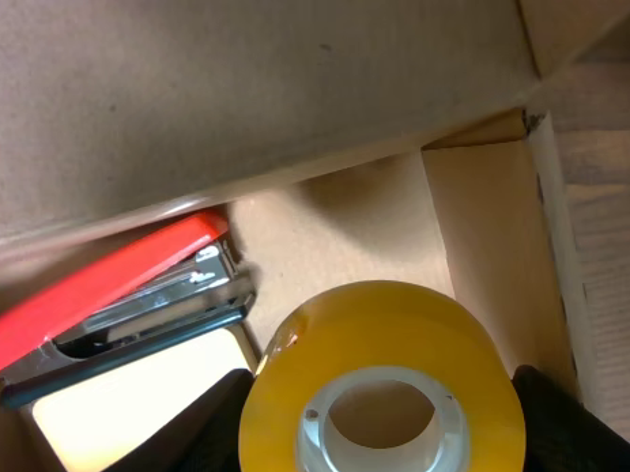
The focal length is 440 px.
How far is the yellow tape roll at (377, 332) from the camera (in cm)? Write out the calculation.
True size ≈ 4.3 cm
Edge pixels: (255, 385), (510, 385)
Size in pixels = 510 - 255 = 255 px
Distance from the camera = focal length × true size / size in pixels = 440 × 4.3 / 255 = 7.4 cm
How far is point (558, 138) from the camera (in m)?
0.17
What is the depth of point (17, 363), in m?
0.16
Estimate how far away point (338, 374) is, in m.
0.07
